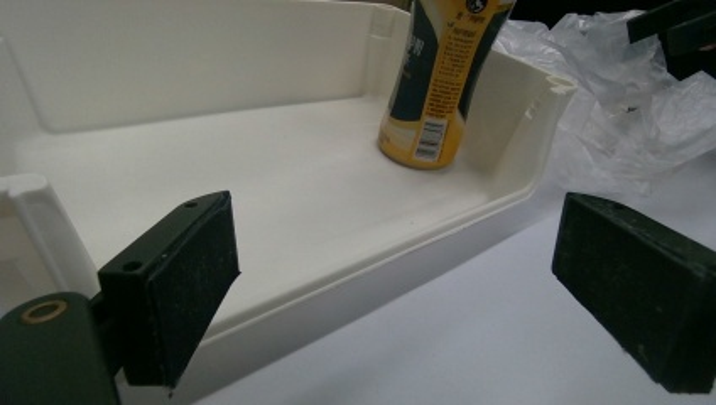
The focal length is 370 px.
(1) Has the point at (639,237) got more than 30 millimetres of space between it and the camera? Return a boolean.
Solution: True
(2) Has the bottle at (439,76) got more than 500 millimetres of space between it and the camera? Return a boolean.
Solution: False
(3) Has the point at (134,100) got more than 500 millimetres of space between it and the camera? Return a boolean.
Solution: False
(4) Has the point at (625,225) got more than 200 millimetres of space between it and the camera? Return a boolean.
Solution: False
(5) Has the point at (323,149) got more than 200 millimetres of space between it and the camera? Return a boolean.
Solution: True
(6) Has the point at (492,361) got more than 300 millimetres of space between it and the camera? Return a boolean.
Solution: False
